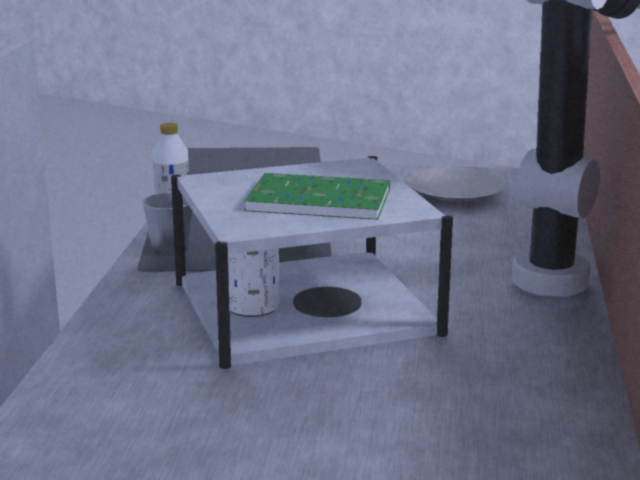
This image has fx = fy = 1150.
What is the distance between the camera and the point at x=380, y=252 in m? Answer: 1.8 m
Give me the range from the camera to the coaster at x=327, y=301. Answer in m. Answer: 1.6 m
Is the cup at x=163, y=222 or the book at x=318, y=196 the nearer one? Answer: the book
In this photo, does the can at x=254, y=282 lie less than 0.7 m from the point the shot was taken from? Write 1 for yes and 0 for no. Answer: 0
